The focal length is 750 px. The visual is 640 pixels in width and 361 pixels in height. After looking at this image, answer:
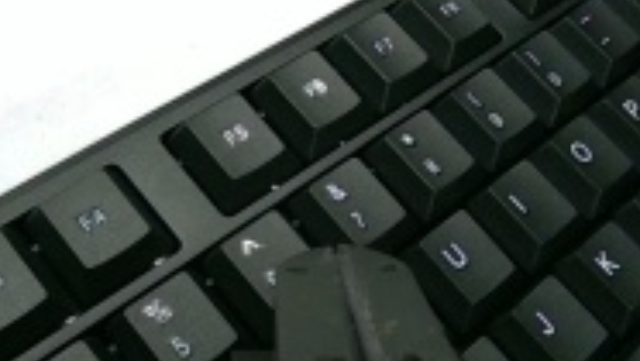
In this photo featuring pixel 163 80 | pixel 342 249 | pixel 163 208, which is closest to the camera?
pixel 342 249

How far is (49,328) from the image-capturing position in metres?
0.109

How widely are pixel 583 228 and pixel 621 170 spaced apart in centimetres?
1.5

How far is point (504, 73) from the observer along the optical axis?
0.156 m

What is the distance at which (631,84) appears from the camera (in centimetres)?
16.3

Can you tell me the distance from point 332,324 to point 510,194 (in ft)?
0.217

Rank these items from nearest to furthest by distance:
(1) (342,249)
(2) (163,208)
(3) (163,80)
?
(1) (342,249) < (2) (163,208) < (3) (163,80)

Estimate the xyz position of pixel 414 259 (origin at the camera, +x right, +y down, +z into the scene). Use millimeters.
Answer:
(16, 14, 129)

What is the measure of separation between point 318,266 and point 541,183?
0.208 ft

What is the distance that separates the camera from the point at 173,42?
16.9 cm

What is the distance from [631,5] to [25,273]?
141 millimetres

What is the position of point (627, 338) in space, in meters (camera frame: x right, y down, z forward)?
(0.056, 0.029, 0.136)

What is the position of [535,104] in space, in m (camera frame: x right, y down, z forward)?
(0.043, -0.015, 0.155)

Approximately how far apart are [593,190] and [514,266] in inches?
1.00

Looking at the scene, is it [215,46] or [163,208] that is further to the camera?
[215,46]

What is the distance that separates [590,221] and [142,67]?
0.097 metres

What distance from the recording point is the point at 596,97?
16.4 centimetres

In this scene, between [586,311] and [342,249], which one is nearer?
[342,249]

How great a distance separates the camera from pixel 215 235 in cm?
12.4

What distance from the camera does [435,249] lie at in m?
0.130

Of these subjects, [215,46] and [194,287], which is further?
[215,46]

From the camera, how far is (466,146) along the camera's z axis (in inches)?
5.69

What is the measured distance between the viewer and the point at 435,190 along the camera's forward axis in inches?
5.32
